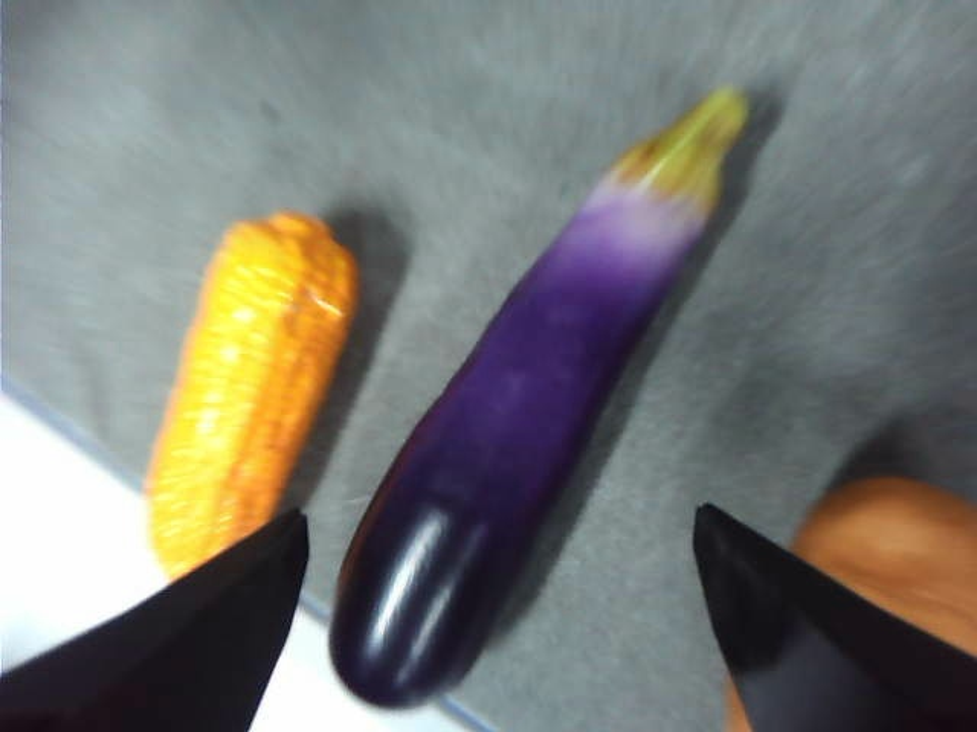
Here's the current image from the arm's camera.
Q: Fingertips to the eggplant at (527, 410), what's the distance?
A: 64mm
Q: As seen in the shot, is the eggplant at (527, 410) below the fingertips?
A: no
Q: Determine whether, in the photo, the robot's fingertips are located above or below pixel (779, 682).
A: above
